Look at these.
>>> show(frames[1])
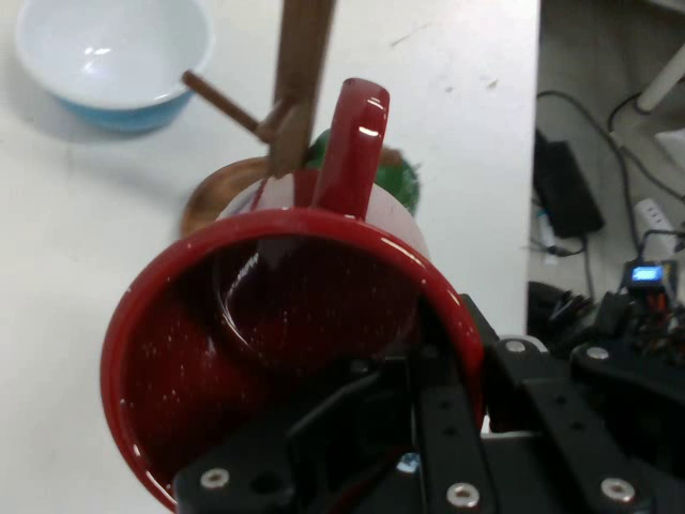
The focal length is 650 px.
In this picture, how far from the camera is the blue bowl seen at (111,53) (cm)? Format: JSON {"value_cm": 54.3}
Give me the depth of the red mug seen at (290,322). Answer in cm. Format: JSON {"value_cm": 22.4}
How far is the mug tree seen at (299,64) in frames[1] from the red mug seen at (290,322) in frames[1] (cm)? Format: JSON {"value_cm": 14.9}
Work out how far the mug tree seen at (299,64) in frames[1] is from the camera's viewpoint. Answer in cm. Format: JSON {"value_cm": 31.7}
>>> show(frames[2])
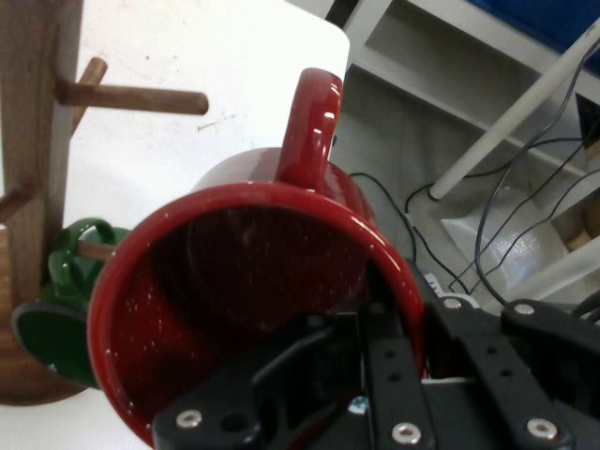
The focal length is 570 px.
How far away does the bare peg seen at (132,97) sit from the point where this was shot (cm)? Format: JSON {"value_cm": 23.9}
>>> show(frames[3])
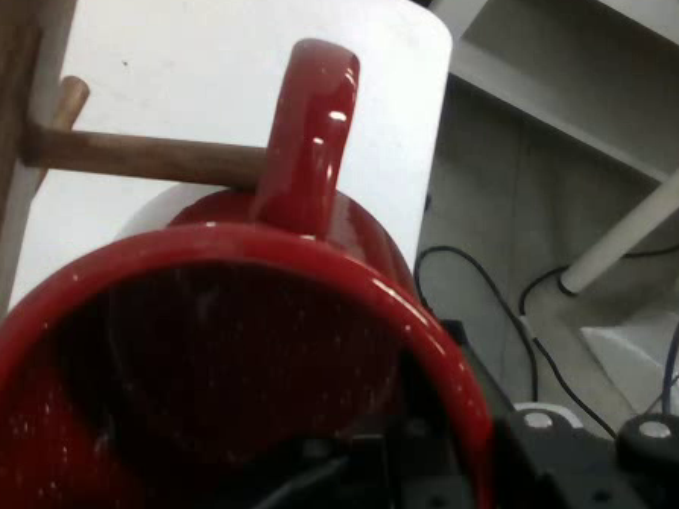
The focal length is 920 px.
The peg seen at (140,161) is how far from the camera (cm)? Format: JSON {"value_cm": 22.0}
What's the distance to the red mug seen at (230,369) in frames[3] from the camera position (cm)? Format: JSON {"value_cm": 22.4}
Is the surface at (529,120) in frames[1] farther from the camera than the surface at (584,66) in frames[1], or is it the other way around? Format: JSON {"value": "surface at (584,66) in frames[1]"}
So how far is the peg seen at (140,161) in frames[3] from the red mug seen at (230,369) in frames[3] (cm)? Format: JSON {"value_cm": 5.5}
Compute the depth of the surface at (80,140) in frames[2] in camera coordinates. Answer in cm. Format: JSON {"value_cm": 52.9}
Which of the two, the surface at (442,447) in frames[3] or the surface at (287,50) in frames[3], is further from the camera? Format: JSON {"value": "surface at (287,50) in frames[3]"}
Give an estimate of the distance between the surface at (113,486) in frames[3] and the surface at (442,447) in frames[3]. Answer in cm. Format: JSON {"value_cm": 9.8}
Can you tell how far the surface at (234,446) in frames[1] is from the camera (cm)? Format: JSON {"value_cm": 11.9}
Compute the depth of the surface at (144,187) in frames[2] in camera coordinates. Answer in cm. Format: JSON {"value_cm": 53.4}
